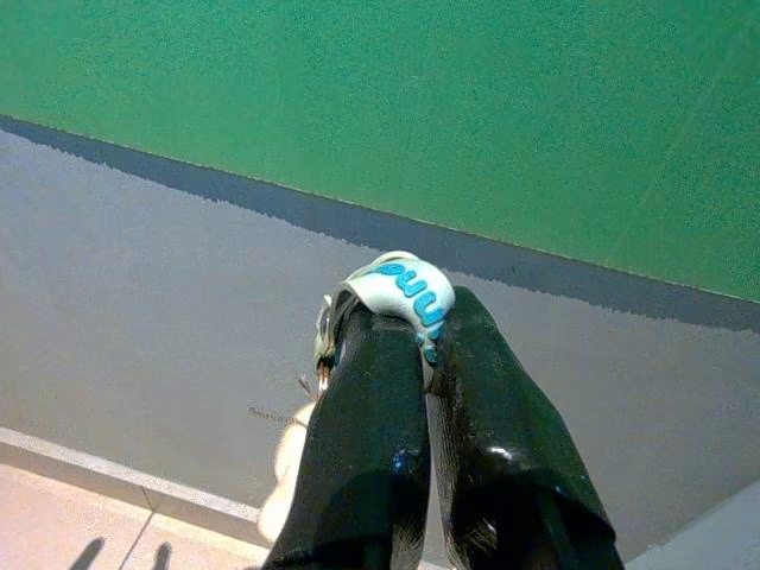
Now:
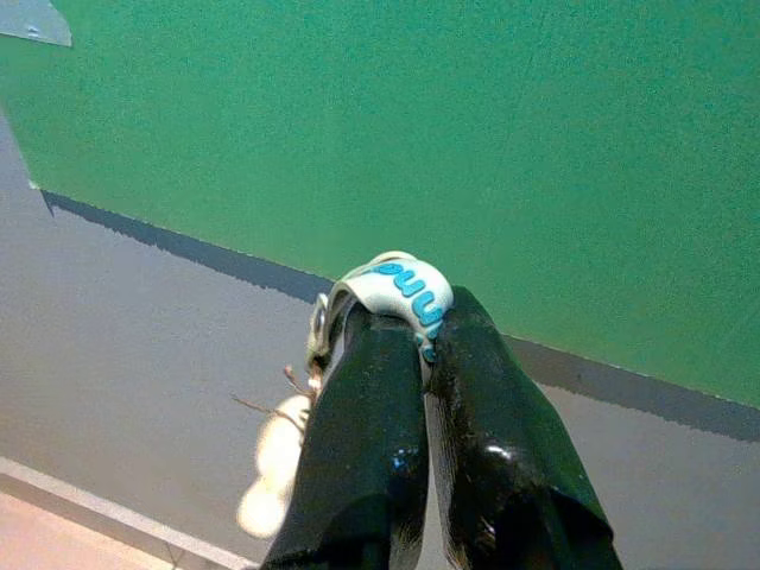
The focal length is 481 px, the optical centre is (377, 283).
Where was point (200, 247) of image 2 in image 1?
[148, 163]
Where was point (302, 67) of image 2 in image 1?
out of view
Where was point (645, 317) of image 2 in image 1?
[564, 198]
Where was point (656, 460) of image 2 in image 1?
[585, 346]
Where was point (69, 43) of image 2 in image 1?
out of view
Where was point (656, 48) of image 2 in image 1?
out of view
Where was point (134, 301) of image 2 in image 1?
[88, 228]
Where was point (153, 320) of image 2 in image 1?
[109, 247]
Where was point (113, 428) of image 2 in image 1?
[79, 371]
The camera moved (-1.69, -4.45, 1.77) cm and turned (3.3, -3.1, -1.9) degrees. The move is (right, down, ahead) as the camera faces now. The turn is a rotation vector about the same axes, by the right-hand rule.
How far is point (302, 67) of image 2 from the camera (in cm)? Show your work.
Match in image 1: out of view, so can't triangulate
Depth by eye ≈ 22.0 cm
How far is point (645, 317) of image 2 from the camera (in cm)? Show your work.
Match in image 1: (564, 198)
Lens distortion: small
Corrected for the turn = (564, 198) rotated by (-3.3, 3.1, 1.9) degrees = (595, 231)
Disparity in y = 231 - 317 = -86 px
Pixels from centre = 231 - 283 = -52 px
Depth = (focal length · move down - pixels from centre · move ahead) / disparity = (481 · (-4.45) - (-52) · 1.77) / (-86) = (-2140.45 - (-92.04)) / (-86) = -2048.41 / (-86) = 23.8 cm
